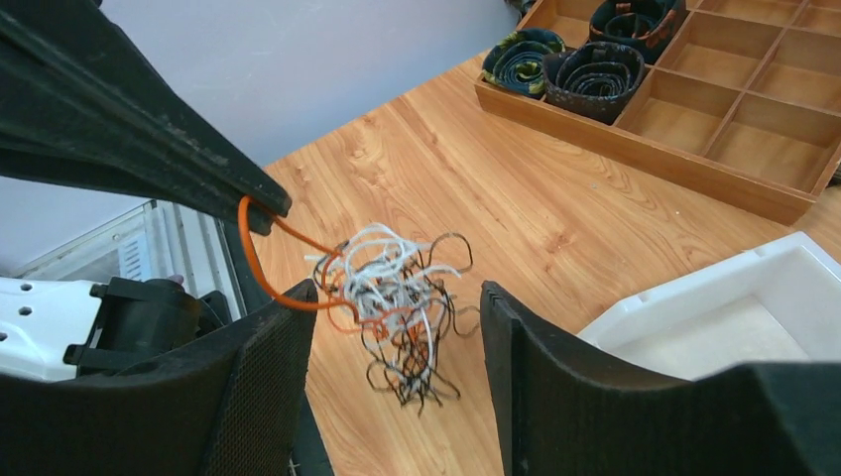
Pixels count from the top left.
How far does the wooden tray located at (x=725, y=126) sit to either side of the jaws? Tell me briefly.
Approximately 11.9 inches right.

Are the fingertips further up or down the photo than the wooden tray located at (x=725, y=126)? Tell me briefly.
The fingertips are further down in the photo.

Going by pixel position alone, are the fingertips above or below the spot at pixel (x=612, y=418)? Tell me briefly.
In the image, the fingertips are above the spot at pixel (x=612, y=418).

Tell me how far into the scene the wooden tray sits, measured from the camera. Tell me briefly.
The camera is 16.0 inches from the wooden tray.

